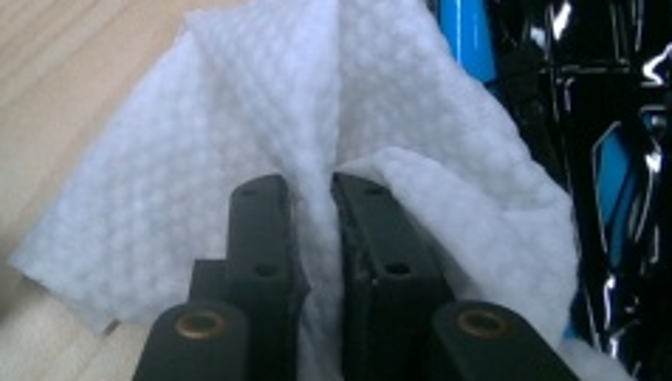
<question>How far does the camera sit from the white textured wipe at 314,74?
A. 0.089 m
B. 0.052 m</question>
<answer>A</answer>
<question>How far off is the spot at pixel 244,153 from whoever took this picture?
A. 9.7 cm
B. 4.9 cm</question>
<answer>A</answer>
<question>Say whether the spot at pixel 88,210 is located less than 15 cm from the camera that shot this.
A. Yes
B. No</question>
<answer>A</answer>
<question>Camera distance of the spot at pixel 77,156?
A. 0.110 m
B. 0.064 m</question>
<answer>A</answer>
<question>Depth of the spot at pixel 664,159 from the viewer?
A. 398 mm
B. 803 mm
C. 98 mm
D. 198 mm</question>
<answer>C</answer>
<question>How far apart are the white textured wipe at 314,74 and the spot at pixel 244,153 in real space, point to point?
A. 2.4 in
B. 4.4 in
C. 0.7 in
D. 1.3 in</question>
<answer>C</answer>
